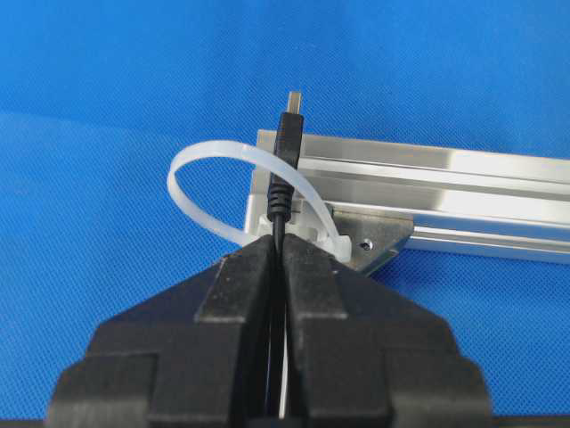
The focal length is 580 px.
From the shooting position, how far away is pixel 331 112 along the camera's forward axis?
0.820ft

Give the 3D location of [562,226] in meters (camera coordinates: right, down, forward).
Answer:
(0.094, 0.001, 0.193)

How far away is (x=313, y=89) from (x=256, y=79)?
2.6 centimetres

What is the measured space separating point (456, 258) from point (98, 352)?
0.538ft

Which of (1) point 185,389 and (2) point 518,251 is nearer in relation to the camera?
(1) point 185,389

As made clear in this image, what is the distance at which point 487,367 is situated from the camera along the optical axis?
19.8 centimetres

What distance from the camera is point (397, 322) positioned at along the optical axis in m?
0.09

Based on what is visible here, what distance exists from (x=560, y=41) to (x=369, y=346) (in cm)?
25.0

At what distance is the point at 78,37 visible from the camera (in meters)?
0.27

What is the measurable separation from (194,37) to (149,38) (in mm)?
21

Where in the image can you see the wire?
[287, 156]

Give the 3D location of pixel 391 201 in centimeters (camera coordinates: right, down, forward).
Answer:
(3.7, -0.7, 19.6)

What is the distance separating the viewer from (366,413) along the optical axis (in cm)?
7.7

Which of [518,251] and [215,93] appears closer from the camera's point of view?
[518,251]

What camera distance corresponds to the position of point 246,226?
0.19 meters

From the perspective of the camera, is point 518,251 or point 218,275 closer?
point 218,275

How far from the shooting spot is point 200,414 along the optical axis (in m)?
0.08

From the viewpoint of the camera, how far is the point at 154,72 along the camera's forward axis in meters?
0.26
